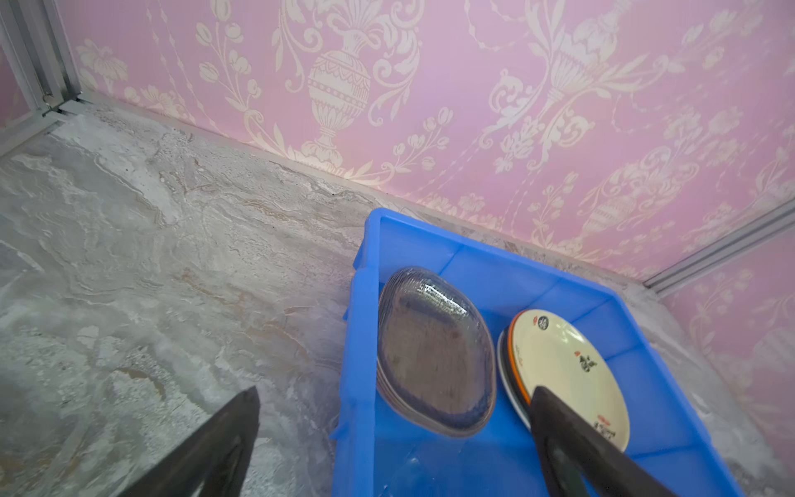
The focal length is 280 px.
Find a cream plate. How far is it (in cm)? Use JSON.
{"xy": [556, 359], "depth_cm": 34.6}
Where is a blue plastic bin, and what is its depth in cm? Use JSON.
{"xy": [393, 458], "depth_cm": 23.2}
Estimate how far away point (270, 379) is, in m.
0.234
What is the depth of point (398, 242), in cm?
29.1
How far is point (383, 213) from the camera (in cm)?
27.2
